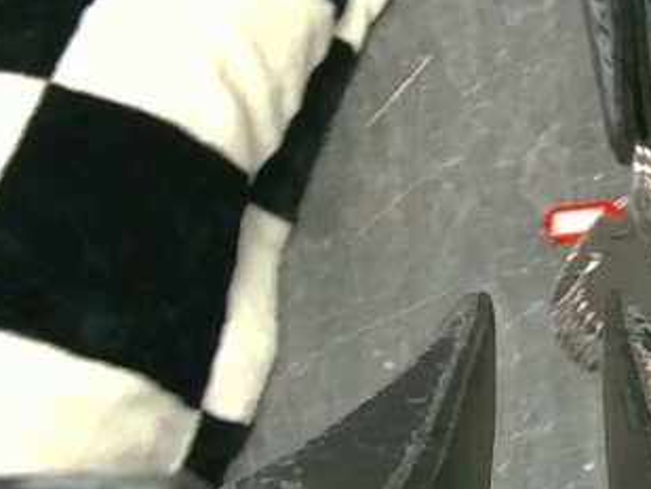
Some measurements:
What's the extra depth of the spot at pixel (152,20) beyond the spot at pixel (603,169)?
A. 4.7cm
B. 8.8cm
B. 8.8cm

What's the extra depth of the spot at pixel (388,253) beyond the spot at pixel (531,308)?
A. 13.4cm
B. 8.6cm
B. 8.6cm

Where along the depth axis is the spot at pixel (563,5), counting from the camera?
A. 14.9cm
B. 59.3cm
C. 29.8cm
B. 59.3cm

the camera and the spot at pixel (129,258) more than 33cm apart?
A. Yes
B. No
A. Yes

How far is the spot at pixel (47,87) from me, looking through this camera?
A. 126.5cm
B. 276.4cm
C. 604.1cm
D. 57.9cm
D. 57.9cm

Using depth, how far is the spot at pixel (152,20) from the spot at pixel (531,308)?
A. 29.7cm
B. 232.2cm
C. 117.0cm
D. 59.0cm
A. 29.7cm

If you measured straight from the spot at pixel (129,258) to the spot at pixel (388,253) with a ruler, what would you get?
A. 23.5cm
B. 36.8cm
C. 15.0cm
C. 15.0cm

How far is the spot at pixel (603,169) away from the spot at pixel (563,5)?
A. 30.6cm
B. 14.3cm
B. 14.3cm

